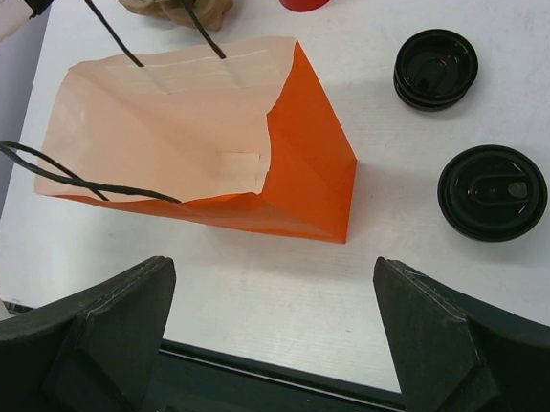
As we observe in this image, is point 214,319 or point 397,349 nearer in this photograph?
point 397,349

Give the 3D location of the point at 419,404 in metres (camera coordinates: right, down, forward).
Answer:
(0.040, 0.055, 0.104)

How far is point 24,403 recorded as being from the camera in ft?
0.20

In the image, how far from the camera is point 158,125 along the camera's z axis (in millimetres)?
414

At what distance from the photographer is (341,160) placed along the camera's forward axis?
405mm

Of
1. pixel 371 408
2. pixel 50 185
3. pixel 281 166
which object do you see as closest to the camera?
pixel 281 166

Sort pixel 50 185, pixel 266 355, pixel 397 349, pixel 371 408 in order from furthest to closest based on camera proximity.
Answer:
pixel 266 355 → pixel 371 408 → pixel 50 185 → pixel 397 349

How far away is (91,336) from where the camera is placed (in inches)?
3.28

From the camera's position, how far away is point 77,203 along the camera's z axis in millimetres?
653

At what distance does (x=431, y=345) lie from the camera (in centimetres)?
9.5

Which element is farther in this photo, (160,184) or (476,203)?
(160,184)

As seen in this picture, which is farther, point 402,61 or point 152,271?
point 402,61

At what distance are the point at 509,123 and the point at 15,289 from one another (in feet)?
2.66

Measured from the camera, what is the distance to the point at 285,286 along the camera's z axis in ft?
1.60

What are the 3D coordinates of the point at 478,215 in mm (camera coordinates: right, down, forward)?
(178, 8, 327)

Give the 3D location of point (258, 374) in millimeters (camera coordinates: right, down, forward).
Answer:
(-21, 214, 480)

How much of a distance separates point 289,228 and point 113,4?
2.034ft

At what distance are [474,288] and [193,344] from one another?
363 mm

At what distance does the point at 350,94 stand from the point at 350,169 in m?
0.12

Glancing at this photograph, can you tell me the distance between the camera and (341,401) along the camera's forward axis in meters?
0.44

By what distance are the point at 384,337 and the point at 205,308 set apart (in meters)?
0.24

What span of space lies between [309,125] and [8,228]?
2.253ft

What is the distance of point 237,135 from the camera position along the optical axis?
44.7 cm
